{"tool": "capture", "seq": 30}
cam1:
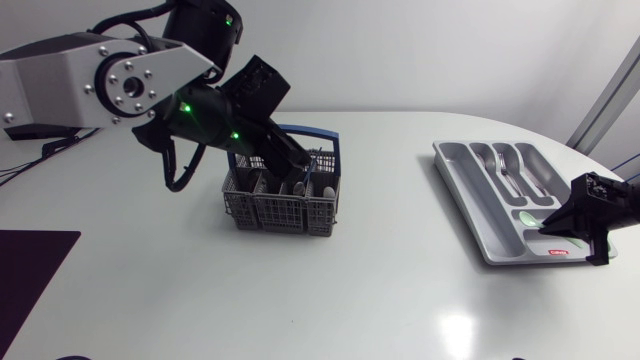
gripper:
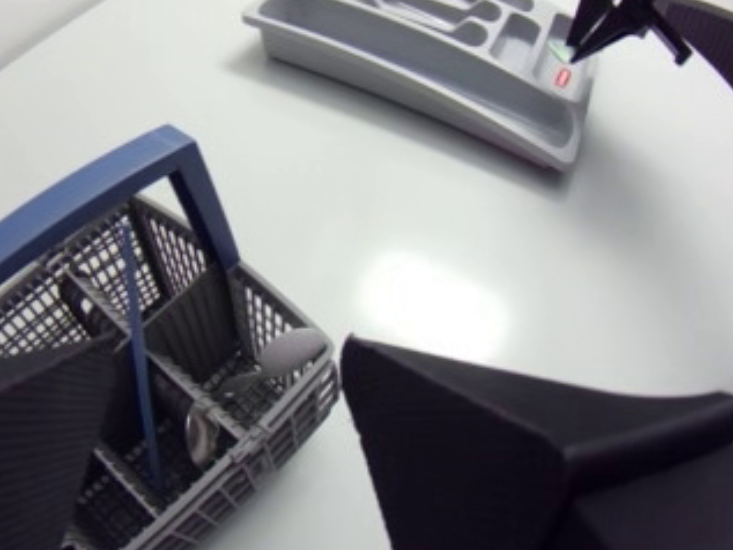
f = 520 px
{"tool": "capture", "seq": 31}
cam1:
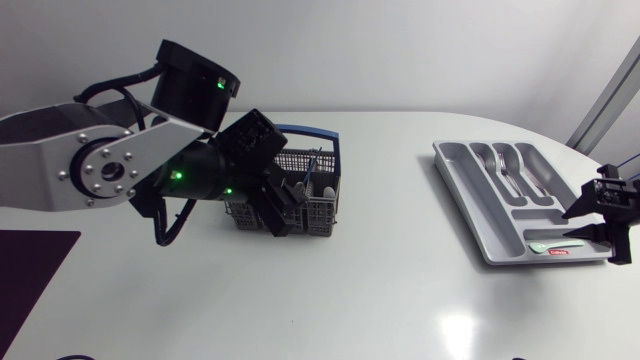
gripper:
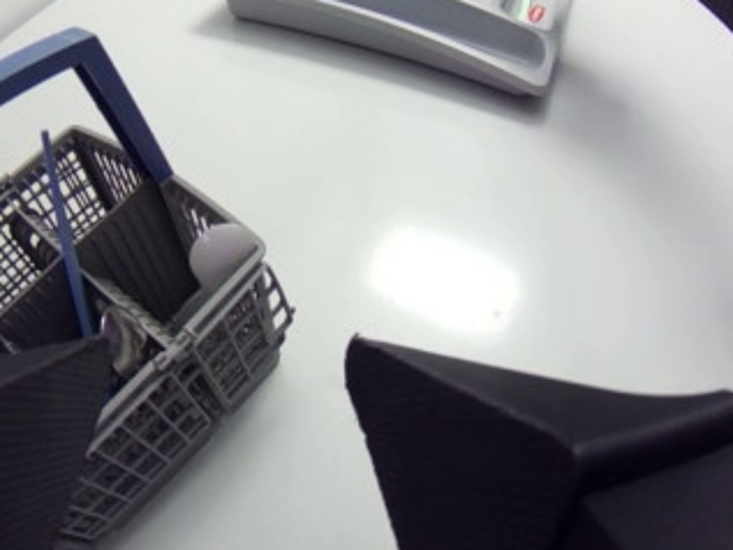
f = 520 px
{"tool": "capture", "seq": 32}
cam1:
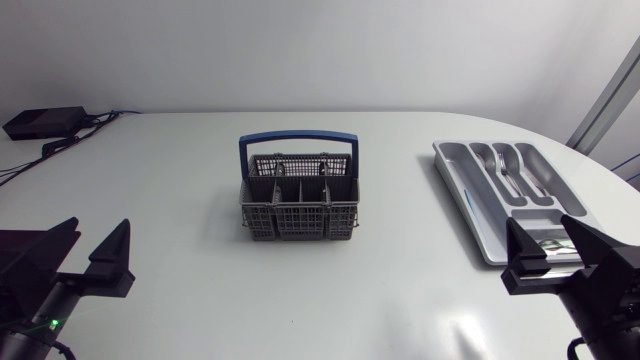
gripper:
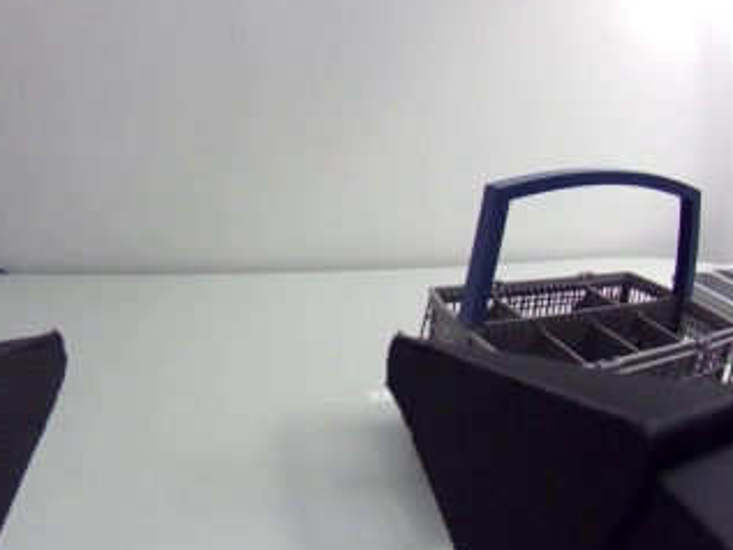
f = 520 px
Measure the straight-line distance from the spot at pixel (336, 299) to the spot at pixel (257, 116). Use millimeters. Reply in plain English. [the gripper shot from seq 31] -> They're about 187 mm apart.
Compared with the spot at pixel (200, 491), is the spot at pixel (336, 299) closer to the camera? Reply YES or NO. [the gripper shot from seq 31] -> NO.
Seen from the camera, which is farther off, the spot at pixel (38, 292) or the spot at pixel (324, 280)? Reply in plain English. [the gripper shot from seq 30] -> The spot at pixel (324, 280) is deeper.
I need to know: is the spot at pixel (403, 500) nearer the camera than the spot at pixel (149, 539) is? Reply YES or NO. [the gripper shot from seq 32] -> NO.
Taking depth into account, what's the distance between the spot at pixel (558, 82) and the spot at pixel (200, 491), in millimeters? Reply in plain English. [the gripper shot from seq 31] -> Best guess: 458 mm.
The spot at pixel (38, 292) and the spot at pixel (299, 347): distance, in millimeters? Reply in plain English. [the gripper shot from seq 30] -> They're about 149 mm apart.
